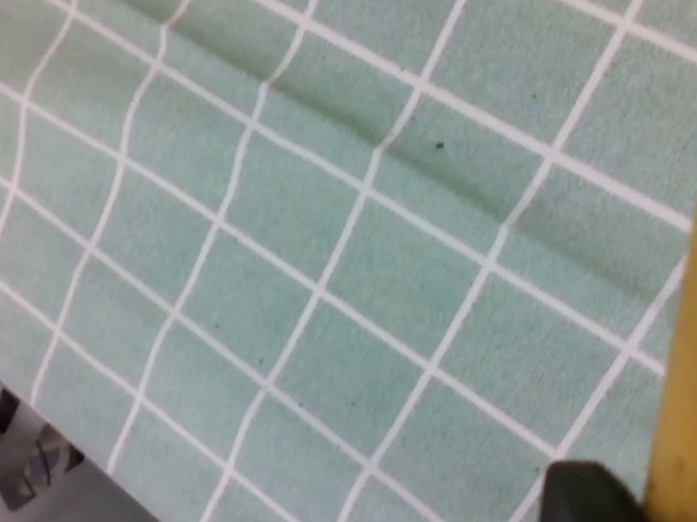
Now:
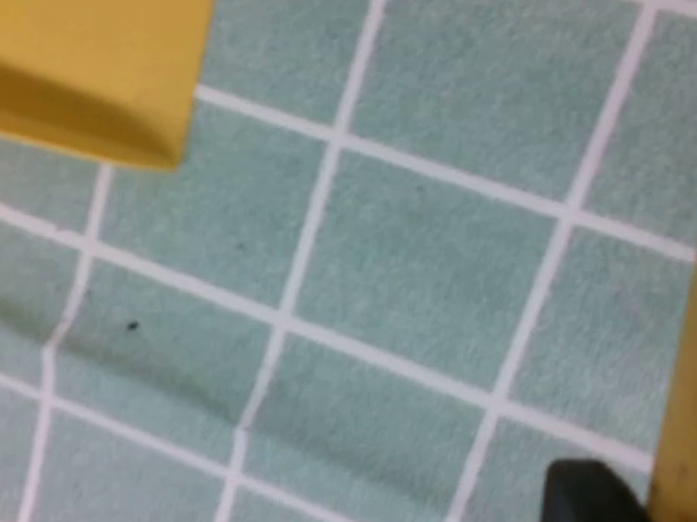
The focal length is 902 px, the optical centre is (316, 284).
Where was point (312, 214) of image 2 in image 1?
[594, 75]
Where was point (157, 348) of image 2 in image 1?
[453, 161]
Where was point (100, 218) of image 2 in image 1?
[434, 63]
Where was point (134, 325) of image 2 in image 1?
[440, 143]
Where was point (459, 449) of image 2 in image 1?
[669, 263]
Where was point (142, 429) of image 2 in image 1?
[428, 220]
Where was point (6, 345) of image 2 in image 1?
[344, 146]
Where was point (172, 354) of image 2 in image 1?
[463, 167]
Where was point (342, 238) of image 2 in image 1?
[613, 95]
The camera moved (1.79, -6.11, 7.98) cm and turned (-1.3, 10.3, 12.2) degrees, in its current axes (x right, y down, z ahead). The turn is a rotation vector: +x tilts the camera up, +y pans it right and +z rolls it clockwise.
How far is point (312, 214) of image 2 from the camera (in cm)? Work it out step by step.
Match in image 1: (594, 75)
Lens distortion: small
Without the rotation = (594, 75) rotated by (1.3, -10.3, -12.2) degrees = (376, 25)
Shift in y = 25 - 214 = -189 px
Pixels from centre = 25 - 284 = -259 px
Depth = (focal length * move down - pixels from centre * move ahead) / shift = (902 * (-6.11) - (-259) * 7.98) / (-189) = (-5511.22 - (-2066.82)) / (-189) = -3444.4 / (-189) = 18.2 cm
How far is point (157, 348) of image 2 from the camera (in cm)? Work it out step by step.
Match in image 1: (453, 161)
Lens distortion: small
Without the rotation = (453, 161) rotated by (1.3, -10.3, -12.2) degrees = (260, 132)
Shift in y = 132 - 348 = -216 px
Pixels from centre = 132 - 284 = -152 px
Depth = (focal length * move down - pixels from centre * move ahead) / shift = (902 * (-6.11) - (-152) * 7.98) / (-216) = (-5511.22 - (-1212.96)) / (-216) = -4298.26 / (-216) = 19.9 cm
